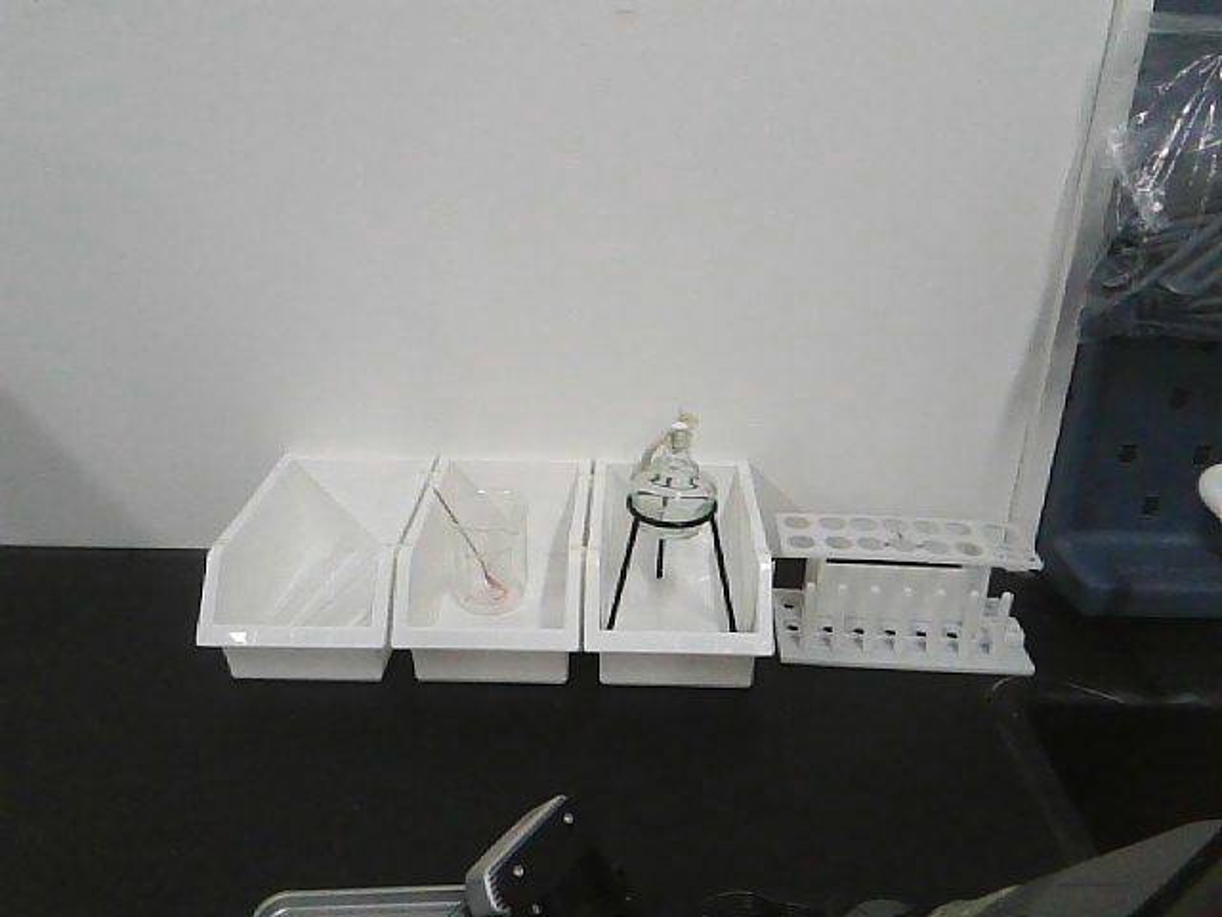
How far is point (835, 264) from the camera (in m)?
0.860
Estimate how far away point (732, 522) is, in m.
0.950
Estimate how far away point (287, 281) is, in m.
0.890
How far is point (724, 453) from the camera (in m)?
0.941
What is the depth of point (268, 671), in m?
0.809
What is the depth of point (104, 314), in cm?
90.8
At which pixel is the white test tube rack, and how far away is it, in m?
(890, 591), 0.861 m
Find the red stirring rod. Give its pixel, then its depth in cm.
(497, 583), 92.3 cm
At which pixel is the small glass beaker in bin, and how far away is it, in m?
(493, 526), 0.963 m
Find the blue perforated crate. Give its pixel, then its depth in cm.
(1129, 528), 93.3 cm
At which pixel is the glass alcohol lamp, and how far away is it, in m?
(673, 484), 0.861 m
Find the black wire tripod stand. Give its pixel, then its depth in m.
(711, 520), 0.957 m
